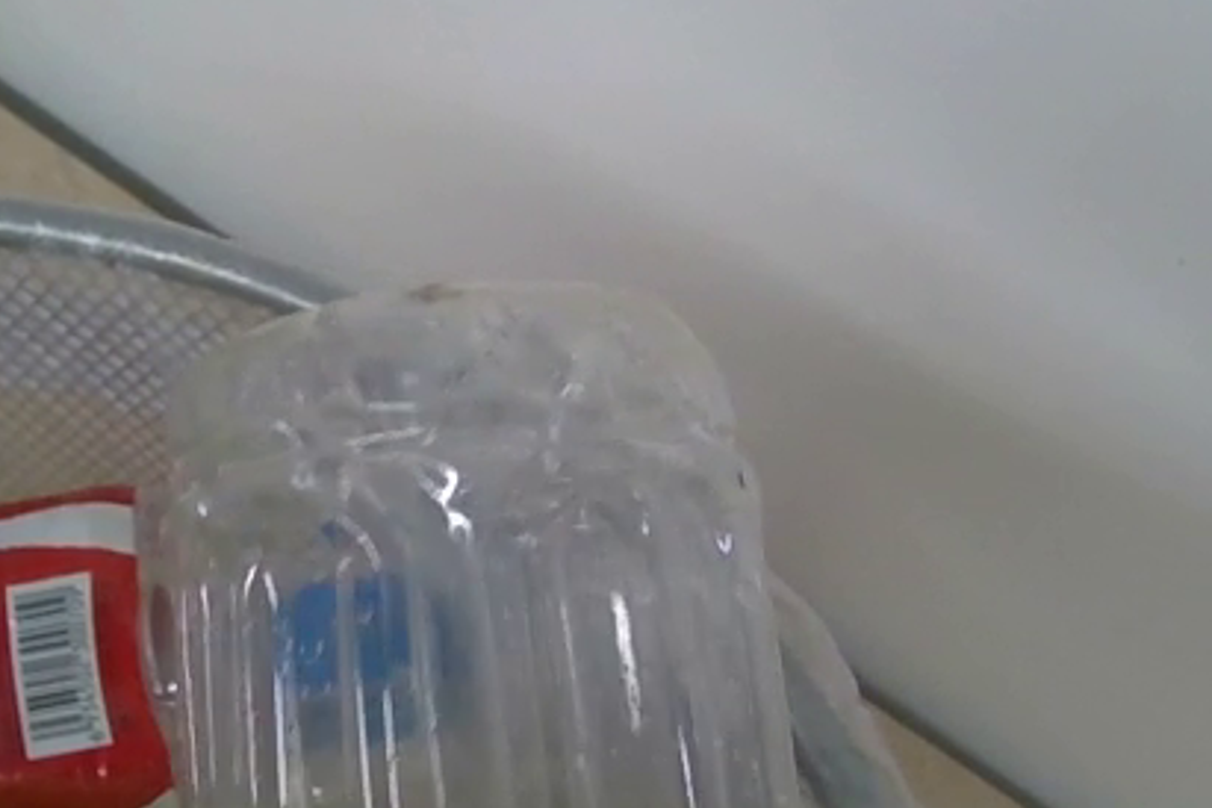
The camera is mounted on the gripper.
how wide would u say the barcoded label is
1.1 centimetres
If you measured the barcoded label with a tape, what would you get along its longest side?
2.5 centimetres
